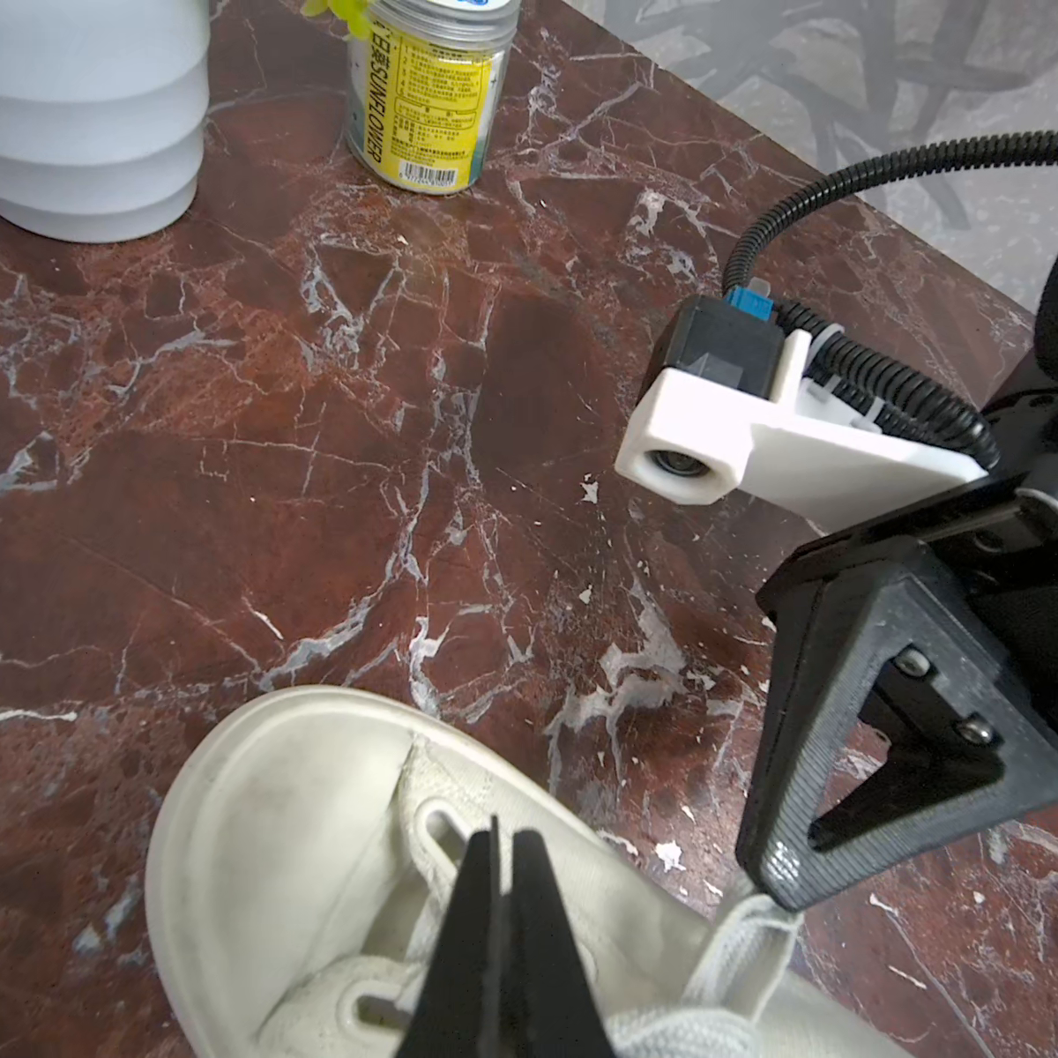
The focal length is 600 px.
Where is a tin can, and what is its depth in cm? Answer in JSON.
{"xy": [432, 53], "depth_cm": 28.5}
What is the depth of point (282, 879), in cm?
13.8
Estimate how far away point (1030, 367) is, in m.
0.192
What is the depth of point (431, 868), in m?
0.145
